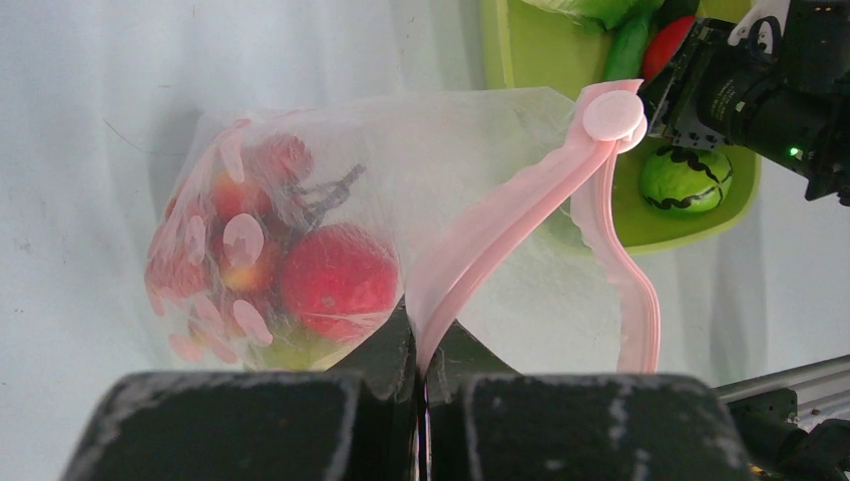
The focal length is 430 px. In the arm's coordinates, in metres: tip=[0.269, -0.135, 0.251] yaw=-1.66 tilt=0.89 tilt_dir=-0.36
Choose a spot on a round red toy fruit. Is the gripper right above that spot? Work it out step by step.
Round red toy fruit: pixel (341, 308)
Spot straight below the gripper: (341, 257)
Error right in the picture: about -0.013 m
Error up in the picture: about -0.025 m
Picture right, in the arm's axes = (cos(yaw), sin(yaw)) = (cos(-1.66), sin(-1.66)) = (-0.089, -0.996)
Picture up, in the arm's axes = (-sin(yaw), cos(yaw)) = (0.996, -0.089)
Move = error right * picture right + error up * picture up = -0.013 * (-0.089, -0.996) + (-0.025) * (0.996, -0.089) = (-0.024, 0.015) m
Goal = tip + move = (0.269, -0.135) + (-0.024, 0.015) = (0.245, -0.120) m
Distance to move = sqrt((-0.024)^2 + 0.015^2) = 0.028 m
Lined up (within 0.02 m)? 0.028 >= 0.02, so no
